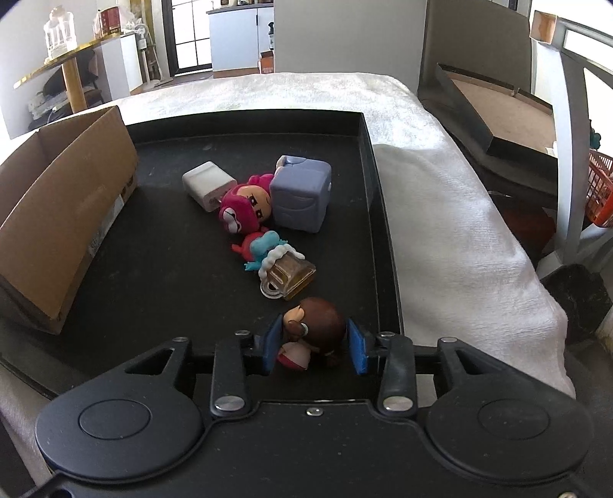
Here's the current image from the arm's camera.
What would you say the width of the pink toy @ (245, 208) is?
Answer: about 3.5 centimetres
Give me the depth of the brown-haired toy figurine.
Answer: about 11.8 centimetres
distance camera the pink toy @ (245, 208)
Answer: about 18.5 centimetres
